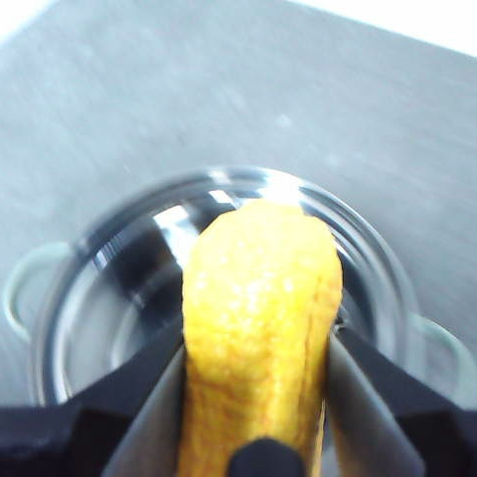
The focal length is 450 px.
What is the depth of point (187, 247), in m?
0.346
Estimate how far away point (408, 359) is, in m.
0.261
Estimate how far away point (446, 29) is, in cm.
55.2
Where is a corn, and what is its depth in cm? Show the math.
Position in the image: (262, 285)
Edges: (184, 337), (326, 341)
Size in the image = √((326 - 184)² + (341 - 337)²) = 142 px
Real size ≈ 3.4 cm
Distance from the camera = focal length × real size / size in the image = 450 × 3.4 / 142 = 10.8 cm
